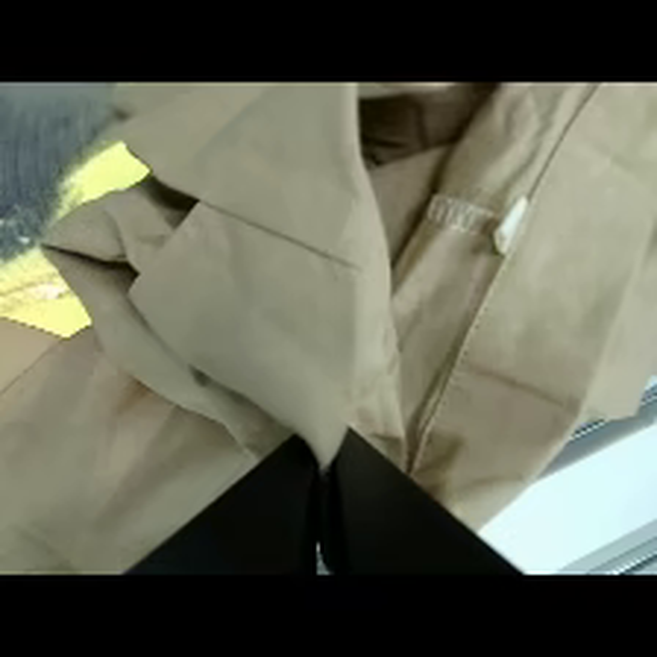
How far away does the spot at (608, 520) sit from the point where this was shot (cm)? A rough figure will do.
roughly 35 centimetres

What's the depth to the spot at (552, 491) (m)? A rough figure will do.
roughly 0.34 metres

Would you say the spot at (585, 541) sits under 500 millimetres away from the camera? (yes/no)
yes

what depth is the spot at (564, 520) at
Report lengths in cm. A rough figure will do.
roughly 35 centimetres

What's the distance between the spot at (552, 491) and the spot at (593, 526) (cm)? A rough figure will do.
roughly 3 centimetres

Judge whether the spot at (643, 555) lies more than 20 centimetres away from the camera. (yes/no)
yes

